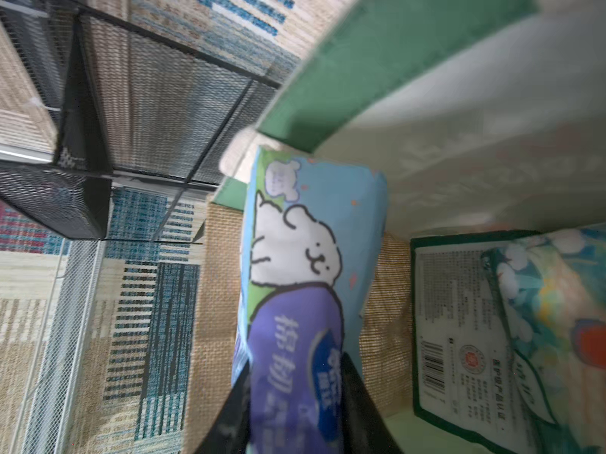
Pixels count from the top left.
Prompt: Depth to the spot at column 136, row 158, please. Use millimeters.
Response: 472 mm.

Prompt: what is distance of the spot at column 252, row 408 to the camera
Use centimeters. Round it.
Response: 7 cm.

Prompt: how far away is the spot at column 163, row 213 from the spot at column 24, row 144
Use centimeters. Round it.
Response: 24 cm.

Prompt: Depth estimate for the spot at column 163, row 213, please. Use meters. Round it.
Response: 0.57 m.

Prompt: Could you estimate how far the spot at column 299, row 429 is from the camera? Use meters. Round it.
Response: 0.07 m.

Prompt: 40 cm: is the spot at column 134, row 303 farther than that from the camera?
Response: Yes.

